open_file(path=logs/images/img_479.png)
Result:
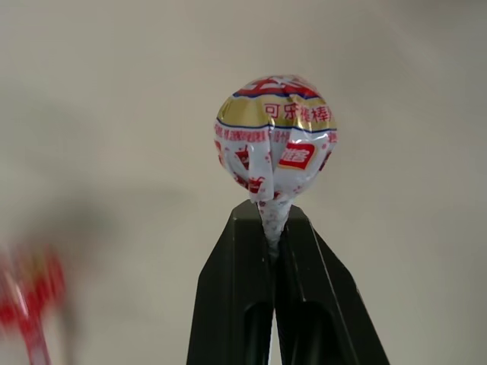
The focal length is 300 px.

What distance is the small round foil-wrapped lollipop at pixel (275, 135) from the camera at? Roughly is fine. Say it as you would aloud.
seven centimetres

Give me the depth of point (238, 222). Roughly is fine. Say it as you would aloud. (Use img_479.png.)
seven centimetres

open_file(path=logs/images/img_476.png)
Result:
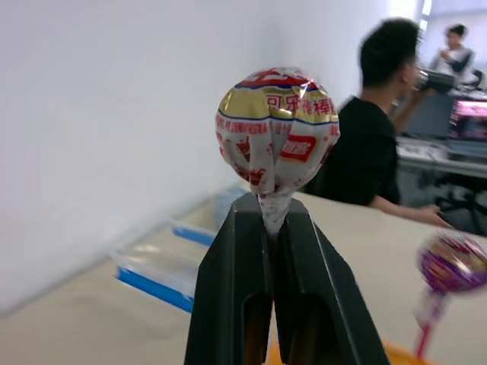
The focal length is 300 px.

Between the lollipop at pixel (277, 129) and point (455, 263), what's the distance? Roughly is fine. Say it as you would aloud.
fourteen centimetres

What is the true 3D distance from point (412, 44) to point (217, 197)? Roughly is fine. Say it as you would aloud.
seventy-three centimetres

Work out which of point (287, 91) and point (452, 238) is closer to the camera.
point (287, 91)

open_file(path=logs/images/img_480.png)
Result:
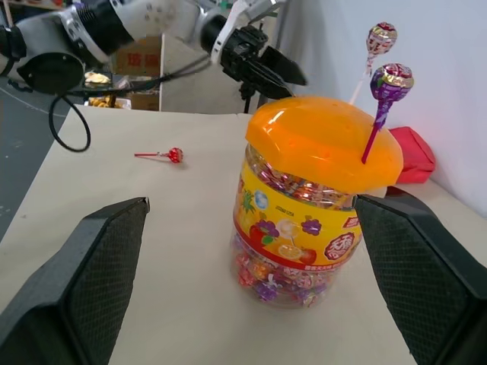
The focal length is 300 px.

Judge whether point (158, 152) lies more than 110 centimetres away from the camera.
nope

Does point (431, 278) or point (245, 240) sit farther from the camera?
point (245, 240)

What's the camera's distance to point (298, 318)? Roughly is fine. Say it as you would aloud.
thirty-three centimetres

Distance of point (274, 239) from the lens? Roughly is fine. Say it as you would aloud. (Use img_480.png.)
twenty-eight centimetres

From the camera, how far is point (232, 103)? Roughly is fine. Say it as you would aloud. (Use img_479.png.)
seven centimetres

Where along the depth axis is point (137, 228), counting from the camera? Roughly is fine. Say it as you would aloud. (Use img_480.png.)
nine centimetres

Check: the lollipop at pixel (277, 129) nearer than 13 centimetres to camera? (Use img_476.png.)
yep

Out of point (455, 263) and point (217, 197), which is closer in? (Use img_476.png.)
point (455, 263)

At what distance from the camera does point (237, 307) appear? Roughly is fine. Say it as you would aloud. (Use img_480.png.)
thirty-three centimetres

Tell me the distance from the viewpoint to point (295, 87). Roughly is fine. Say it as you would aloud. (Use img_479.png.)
seven centimetres

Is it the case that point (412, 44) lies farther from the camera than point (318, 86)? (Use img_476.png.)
yep

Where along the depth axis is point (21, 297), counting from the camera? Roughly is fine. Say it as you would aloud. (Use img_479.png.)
twelve centimetres

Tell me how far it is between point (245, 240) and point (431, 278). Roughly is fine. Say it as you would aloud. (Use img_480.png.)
twenty-five centimetres

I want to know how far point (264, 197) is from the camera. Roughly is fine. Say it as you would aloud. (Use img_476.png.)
seven centimetres

